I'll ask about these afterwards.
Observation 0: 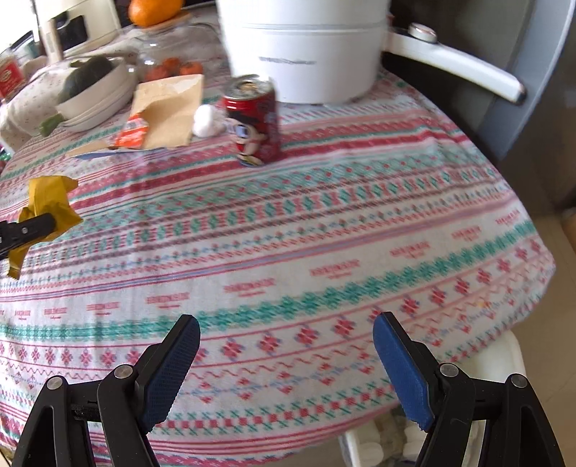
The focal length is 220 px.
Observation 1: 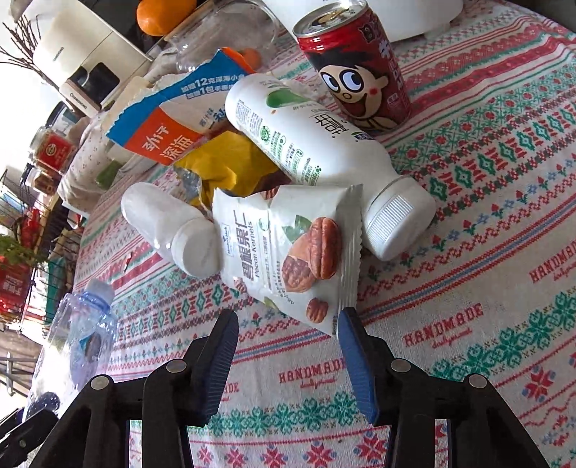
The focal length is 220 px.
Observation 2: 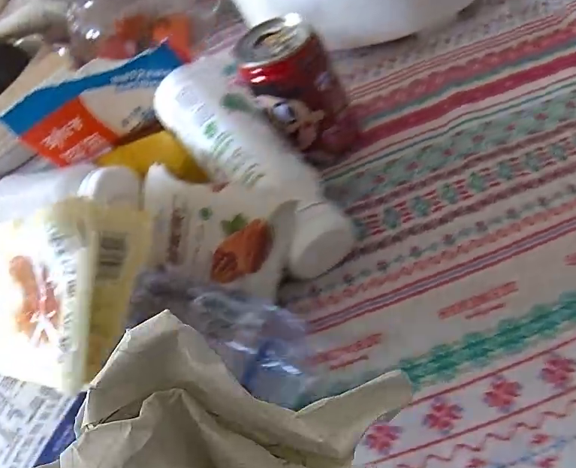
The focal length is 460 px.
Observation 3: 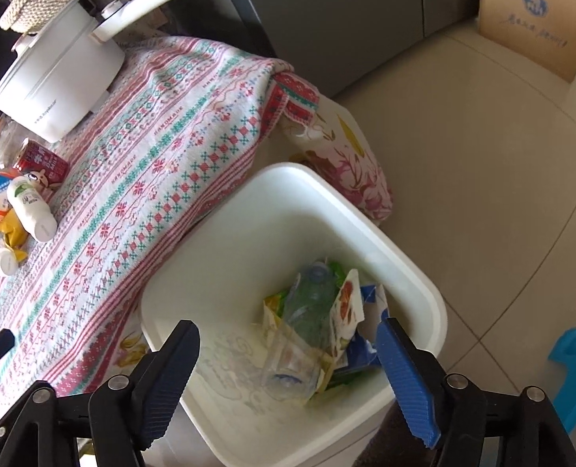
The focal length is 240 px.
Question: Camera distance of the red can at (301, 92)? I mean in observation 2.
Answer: 27.8 cm.

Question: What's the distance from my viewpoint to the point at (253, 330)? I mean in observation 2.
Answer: 21.0 cm.

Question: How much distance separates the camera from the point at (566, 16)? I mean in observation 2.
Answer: 32.9 cm.

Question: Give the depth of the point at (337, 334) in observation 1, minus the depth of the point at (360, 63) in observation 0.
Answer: -12.3 cm.

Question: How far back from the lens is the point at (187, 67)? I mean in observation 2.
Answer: 32.2 cm.

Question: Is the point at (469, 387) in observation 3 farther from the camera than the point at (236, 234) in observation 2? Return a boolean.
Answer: False

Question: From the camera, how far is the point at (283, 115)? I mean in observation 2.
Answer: 29.1 cm.

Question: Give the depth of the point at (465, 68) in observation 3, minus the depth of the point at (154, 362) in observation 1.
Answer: 35.5 cm.

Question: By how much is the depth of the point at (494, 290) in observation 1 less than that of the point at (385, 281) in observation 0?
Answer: 10.4 cm.

